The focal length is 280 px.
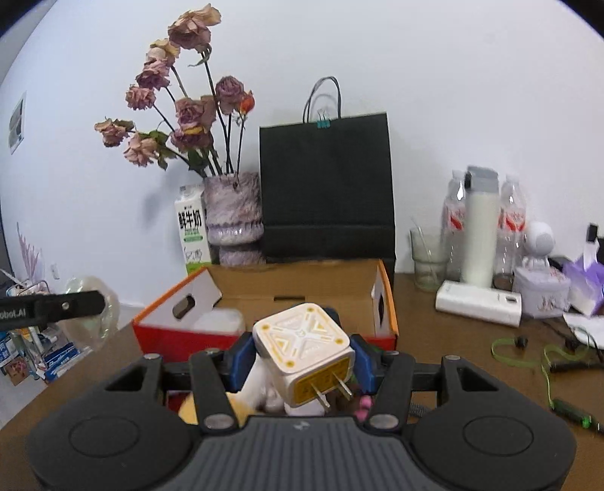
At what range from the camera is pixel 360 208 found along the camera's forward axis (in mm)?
492

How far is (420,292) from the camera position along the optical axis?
0.502m

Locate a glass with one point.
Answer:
(429, 257)

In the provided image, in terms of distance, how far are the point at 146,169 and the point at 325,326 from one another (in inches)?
33.25

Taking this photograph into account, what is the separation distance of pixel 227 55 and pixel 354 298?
2.180 ft

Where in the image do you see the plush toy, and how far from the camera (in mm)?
(261, 385), 249 mm

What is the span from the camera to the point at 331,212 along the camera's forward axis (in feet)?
1.692

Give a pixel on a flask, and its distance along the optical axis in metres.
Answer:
(481, 227), 0.405 metres

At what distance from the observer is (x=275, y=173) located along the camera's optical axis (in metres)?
0.522

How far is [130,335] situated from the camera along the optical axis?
0.432m

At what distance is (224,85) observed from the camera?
0.406 m

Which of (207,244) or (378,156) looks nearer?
(378,156)

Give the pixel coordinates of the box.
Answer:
(385,302)

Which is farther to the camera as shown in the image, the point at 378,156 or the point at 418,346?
the point at 378,156

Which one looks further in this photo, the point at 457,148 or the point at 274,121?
the point at 274,121

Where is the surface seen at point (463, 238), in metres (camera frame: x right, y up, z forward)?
(0.291, 0.062, 0.450)

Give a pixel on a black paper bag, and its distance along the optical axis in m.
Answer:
[328, 189], 0.504 m

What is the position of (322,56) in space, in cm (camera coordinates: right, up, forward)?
(4.2, 48.7, 49.5)

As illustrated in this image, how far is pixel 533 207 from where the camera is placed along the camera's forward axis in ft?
1.562

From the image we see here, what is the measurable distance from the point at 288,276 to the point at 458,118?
49.5 centimetres

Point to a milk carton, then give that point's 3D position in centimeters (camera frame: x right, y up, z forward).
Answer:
(193, 230), at (-26.0, 9.7, 62.2)

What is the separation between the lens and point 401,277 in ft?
1.915

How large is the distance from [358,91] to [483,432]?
63.5cm
